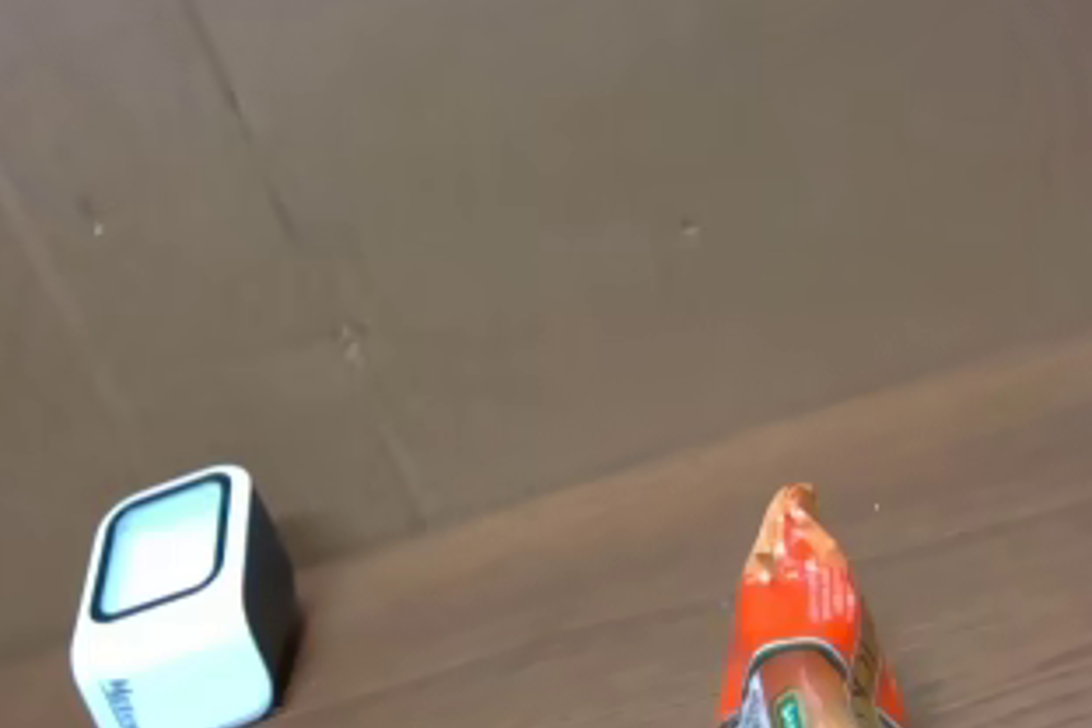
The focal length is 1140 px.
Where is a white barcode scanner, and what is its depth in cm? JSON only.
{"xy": [183, 631], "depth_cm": 52.3}
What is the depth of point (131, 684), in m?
0.53
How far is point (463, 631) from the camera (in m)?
0.54
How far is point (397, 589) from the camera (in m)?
0.61
